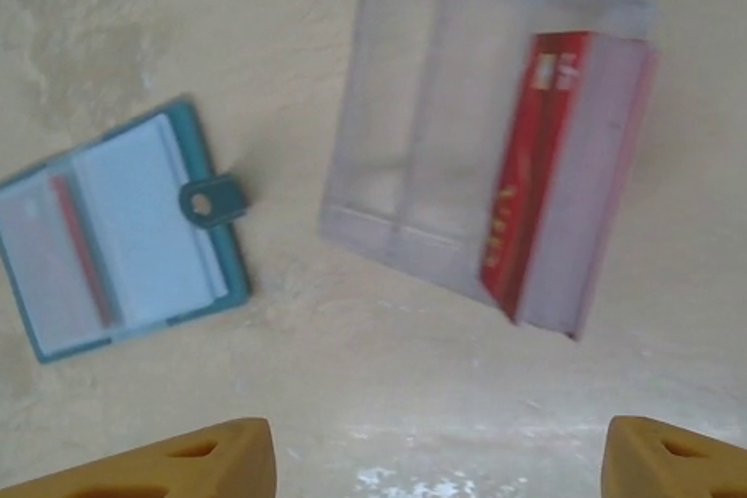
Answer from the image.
- To get to the reddish card seen at (80, 250), does the case seen at (439, 124) need to travel up or down in the frame?
= down
- left or right: which way does the reddish card seen at (80, 250) go to reach the case seen at (439, 124)?
= right
- in this photo, which way does the red card seen at (533, 172) have to slide to end up at the reddish card seen at (80, 250): right or left?
= left
- Imagine the robot picked up the reddish card seen at (80, 250) and placed it at the red card seen at (533, 172). Would it have moved the object closer to the camera or farther from the camera?
= closer
- Using the reddish card seen at (80, 250) as the anchor, which vertical direction in the image is the red card seen at (533, 172)? Answer up or down.
= up
